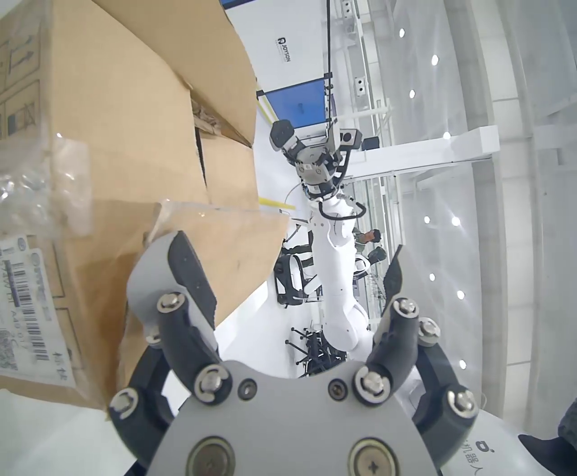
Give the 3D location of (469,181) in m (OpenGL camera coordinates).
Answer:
(4.195, 1.354, -5.008)

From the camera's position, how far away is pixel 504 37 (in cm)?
368.5

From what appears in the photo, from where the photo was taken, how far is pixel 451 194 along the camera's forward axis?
5.312 meters

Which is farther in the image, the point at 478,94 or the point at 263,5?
the point at 478,94

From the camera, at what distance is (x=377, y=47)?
541.9 centimetres

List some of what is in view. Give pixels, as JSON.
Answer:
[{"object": "clear pouch", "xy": [44, 180]}]

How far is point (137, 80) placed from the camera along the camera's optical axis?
0.145 m

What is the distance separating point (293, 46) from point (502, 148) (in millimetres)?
4535

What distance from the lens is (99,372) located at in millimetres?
103

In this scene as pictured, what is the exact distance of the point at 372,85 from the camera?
18.384ft

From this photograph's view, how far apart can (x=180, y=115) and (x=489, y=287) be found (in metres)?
6.728

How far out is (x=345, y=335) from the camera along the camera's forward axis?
44.2 cm

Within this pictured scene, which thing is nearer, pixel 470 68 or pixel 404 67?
pixel 470 68

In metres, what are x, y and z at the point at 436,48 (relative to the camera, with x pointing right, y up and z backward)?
(3.295, 4.408, -4.616)

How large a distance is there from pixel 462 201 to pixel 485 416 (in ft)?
20.441

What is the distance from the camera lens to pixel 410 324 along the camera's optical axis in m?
0.077

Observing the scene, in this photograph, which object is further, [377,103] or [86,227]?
[377,103]

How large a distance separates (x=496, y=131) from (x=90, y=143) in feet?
19.914
